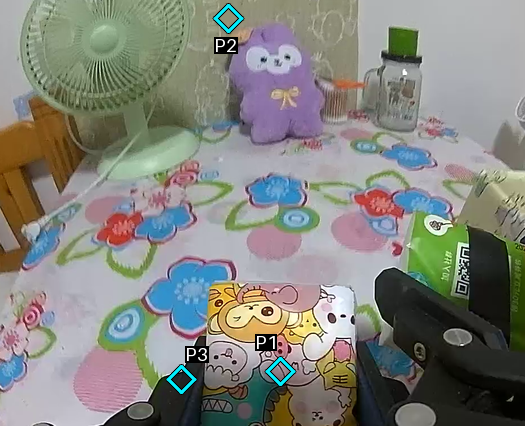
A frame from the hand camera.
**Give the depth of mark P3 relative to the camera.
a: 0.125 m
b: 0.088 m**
b

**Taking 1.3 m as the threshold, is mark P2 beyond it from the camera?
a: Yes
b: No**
b

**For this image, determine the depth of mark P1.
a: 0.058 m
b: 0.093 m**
b

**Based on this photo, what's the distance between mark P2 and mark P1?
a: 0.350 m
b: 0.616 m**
b

